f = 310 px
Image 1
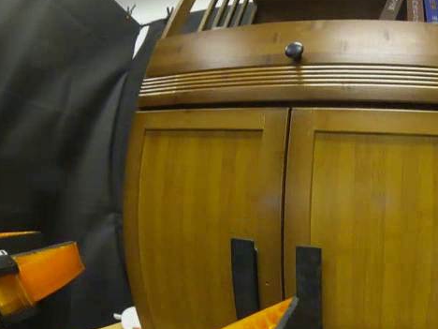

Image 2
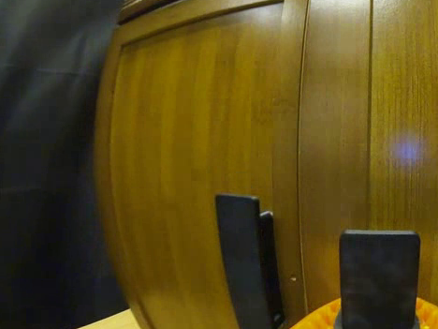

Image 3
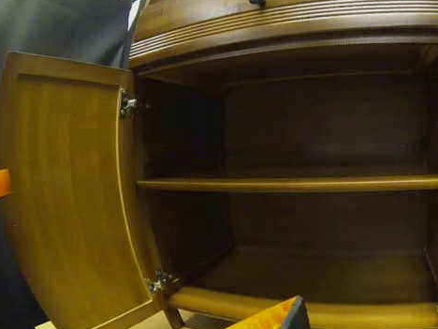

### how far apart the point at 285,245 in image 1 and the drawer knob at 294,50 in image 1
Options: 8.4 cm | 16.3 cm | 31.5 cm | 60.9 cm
31.5 cm

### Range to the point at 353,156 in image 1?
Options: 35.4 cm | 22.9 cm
35.4 cm

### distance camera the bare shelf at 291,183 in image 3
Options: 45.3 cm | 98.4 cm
45.3 cm

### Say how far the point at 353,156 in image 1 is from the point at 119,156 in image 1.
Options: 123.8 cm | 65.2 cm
123.8 cm

